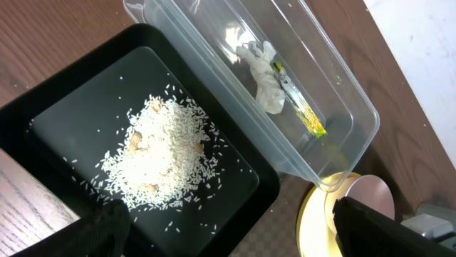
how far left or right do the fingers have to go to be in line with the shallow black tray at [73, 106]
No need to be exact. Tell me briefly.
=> Probably 17 centimetres left.
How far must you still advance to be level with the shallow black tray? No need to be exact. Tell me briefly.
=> The shallow black tray is 17 centimetres ahead.
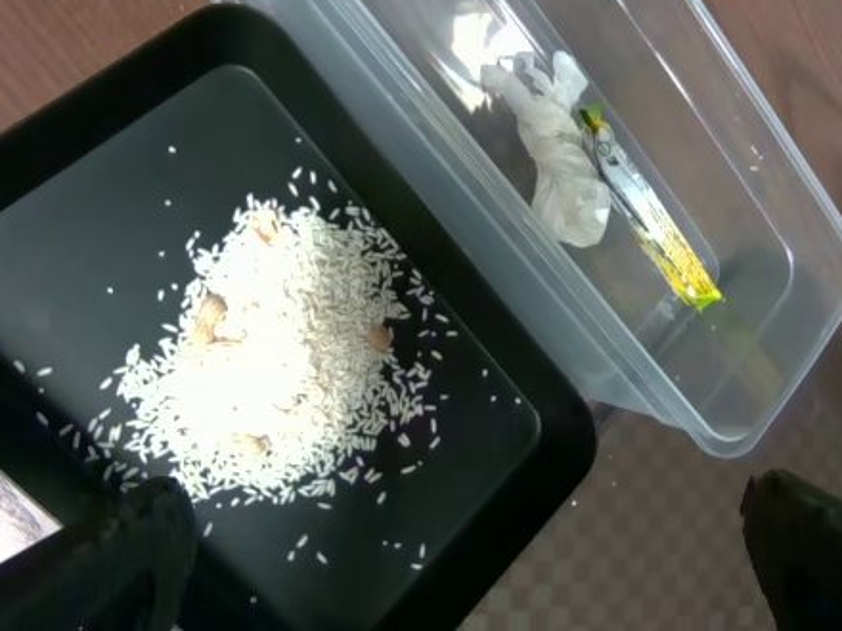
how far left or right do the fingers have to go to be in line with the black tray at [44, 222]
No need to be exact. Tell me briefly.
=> Probably 17 centimetres left.
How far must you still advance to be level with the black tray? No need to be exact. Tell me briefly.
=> The black tray is 17 centimetres ahead.
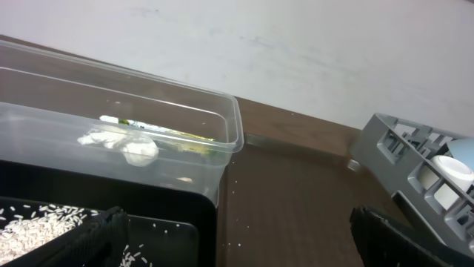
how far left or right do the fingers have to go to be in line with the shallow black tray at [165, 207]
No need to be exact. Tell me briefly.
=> Probably 8 centimetres left.
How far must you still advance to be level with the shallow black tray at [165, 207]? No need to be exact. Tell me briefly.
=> The shallow black tray at [165, 207] is 13 centimetres ahead.
